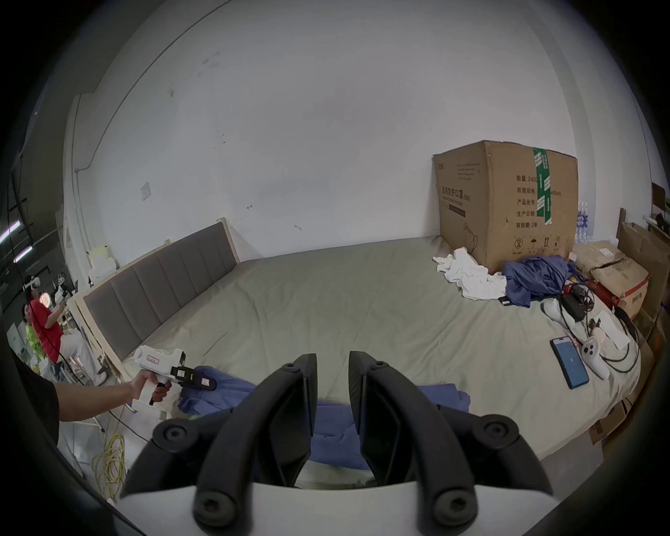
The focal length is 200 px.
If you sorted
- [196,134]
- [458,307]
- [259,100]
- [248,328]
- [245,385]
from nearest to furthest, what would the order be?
1. [245,385]
2. [458,307]
3. [248,328]
4. [259,100]
5. [196,134]

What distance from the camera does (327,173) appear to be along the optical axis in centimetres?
112.2

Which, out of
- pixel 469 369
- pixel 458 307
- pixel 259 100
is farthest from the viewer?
pixel 259 100

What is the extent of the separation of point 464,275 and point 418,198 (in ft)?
2.152

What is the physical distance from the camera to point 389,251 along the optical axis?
1.029 meters

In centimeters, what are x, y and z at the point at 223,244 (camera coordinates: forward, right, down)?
(133.4, -83.4, -17.9)

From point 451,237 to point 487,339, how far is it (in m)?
0.683

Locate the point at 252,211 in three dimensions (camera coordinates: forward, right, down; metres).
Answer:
(1.316, -0.599, -0.409)

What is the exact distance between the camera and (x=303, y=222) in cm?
128.7

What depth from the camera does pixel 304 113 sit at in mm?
970

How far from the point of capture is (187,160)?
3.942 feet

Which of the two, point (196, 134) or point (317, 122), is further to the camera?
point (196, 134)

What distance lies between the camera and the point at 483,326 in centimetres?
42.4

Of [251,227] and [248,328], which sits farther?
[251,227]

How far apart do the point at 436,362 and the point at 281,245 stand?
1242 mm

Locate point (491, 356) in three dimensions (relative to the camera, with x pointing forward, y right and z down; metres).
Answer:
(0.338, 0.364, 0.204)

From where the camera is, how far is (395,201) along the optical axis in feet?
3.690

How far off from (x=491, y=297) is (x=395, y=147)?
94.3cm

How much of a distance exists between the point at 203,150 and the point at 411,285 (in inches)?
67.19

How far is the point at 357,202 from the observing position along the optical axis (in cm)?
116.9

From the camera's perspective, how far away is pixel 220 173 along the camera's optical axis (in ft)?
4.011

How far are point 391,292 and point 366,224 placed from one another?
0.642 meters

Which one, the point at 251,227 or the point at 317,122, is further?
the point at 251,227
